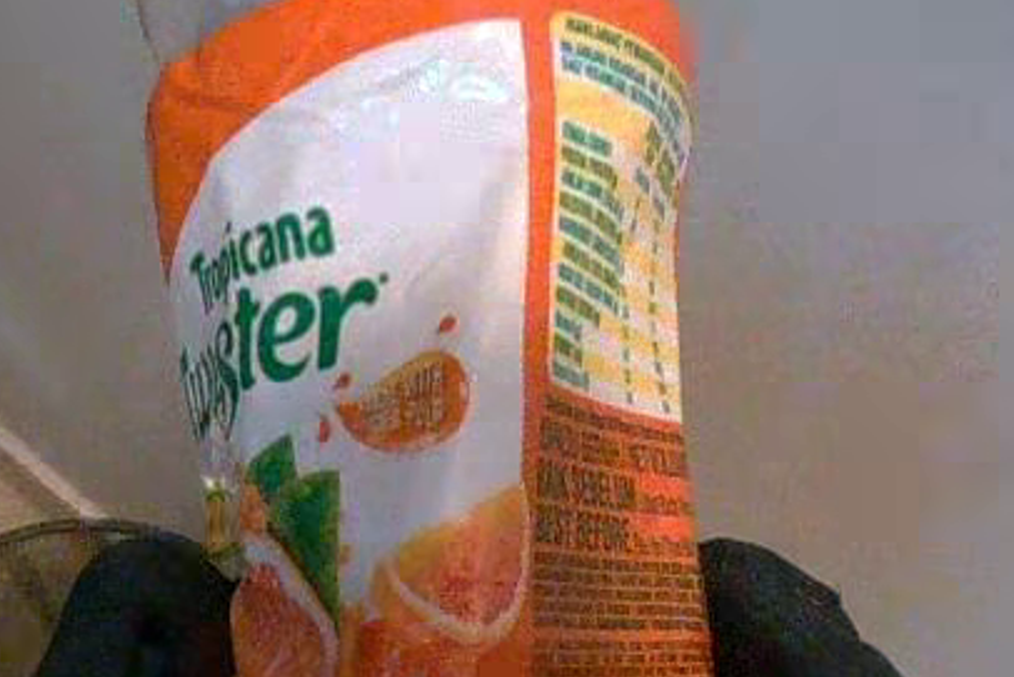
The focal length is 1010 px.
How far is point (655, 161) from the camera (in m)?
0.083
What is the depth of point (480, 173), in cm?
7.5
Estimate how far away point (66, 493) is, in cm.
72.8
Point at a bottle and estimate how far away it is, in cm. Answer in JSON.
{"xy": [423, 103], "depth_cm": 7.6}
